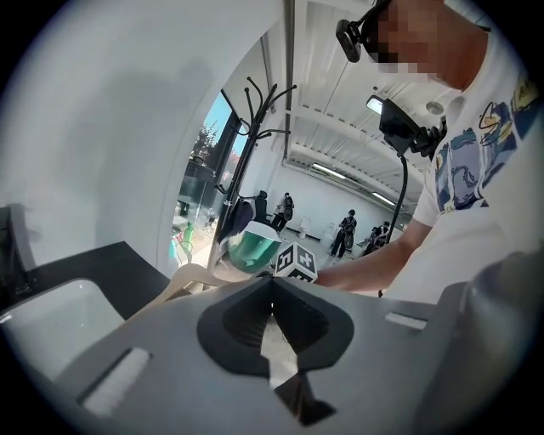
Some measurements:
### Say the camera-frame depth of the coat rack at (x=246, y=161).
0.64 m

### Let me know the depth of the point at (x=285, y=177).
4.62 m

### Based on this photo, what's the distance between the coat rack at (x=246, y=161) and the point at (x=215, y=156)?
0.83 m

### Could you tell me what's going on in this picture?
A fisheye view from a gripper shows a person in a white printed T-shirt reaching forward in a bright indoor space, with a black coat stand by the window and dark figures in the background.

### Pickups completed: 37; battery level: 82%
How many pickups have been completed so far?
37 pickups

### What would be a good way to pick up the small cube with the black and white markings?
Grip it gently by opposite sides.

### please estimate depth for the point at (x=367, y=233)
4.11 m

